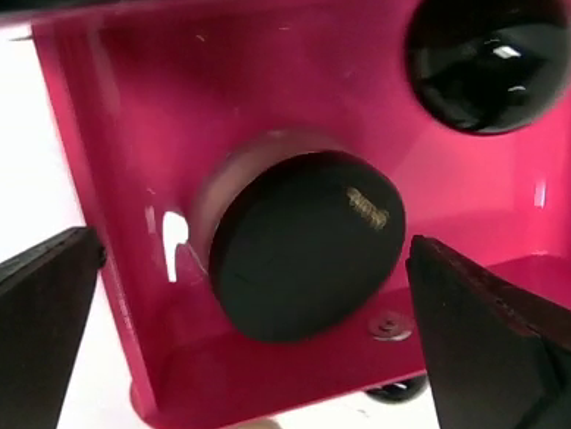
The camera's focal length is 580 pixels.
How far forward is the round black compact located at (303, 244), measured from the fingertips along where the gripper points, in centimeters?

1.4 cm

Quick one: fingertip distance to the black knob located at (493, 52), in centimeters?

7.9 cm

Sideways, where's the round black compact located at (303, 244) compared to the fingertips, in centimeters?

Right by 1.5 cm

